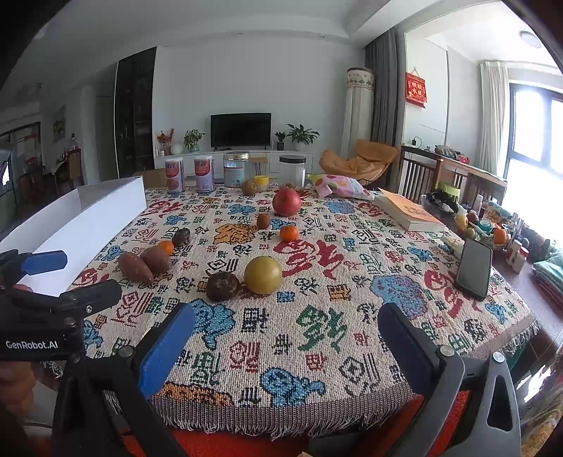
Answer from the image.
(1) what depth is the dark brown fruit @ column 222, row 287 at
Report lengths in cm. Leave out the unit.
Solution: 26.3
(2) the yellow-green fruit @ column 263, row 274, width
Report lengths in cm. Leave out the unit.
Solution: 5.0
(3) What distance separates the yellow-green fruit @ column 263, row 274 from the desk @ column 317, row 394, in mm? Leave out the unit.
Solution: 155
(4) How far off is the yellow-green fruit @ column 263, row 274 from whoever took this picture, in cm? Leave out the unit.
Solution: 26.7
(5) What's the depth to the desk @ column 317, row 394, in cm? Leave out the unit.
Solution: 16.4
